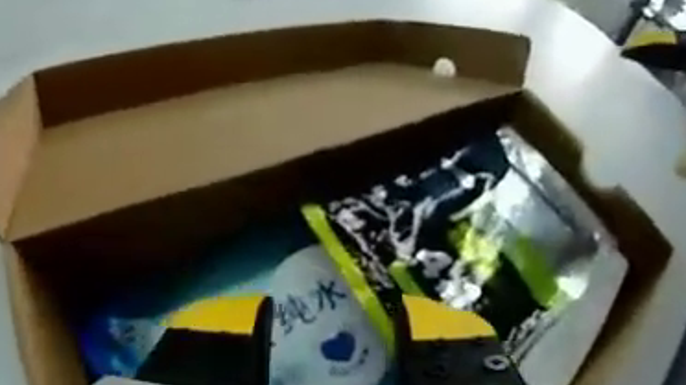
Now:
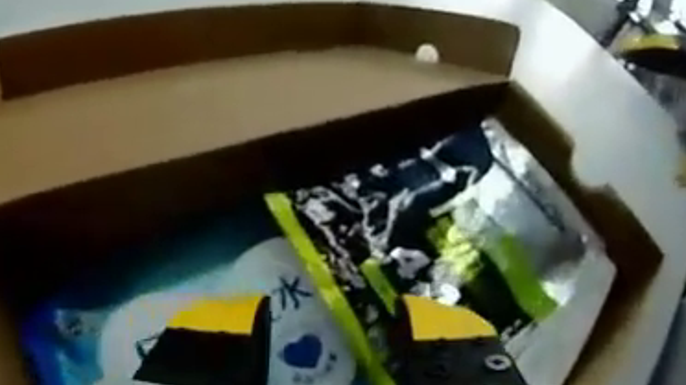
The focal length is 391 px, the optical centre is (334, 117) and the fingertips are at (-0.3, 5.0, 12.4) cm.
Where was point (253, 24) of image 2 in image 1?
[277, 47]
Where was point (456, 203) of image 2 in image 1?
[474, 208]
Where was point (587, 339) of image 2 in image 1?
[600, 332]
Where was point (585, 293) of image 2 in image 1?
[598, 287]
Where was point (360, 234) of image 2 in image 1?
[388, 240]
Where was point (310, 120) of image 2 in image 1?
[338, 139]
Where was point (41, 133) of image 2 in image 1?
[89, 160]
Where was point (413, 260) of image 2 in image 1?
[437, 260]
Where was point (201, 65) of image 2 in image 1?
[230, 88]
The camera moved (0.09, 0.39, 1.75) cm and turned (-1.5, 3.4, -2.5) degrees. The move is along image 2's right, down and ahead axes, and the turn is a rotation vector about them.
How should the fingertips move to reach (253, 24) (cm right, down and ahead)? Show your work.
In image 1: (277, 47)
Lens distortion: small
Corrected for the turn = (277, 47) rotated by (1.5, -3.4, 2.5) degrees = (256, 33)
Shift in y = 33 − 24 = 9 px, too small to triangulate
Depth ≈ 28.5 cm
Right of the camera ≈ -6.1 cm
Down from the camera ≈ -7.0 cm
From the fingertips = (right, down, depth) − fingertips = (-6.1, -7.0, 28.5) − (-0.3, 5.0, 12.4) = (-5.8, -12.0, 16.1) cm
If I closed now, would that point be between the fingertips? no
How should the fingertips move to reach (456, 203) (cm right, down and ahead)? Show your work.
In image 1: (474, 208)
Lens distortion: too large to triangulate
Depth ≈ 18.0 cm
Right of the camera ≈ 5.9 cm
Down from the camera ≈ 4.2 cm
From the fingertips = (right, down, depth) − fingertips = (5.9, 4.2, 18.0) − (-0.3, 5.0, 12.4) = (6.2, -0.8, 5.6) cm
If I closed now, would that point be between the fingertips? no
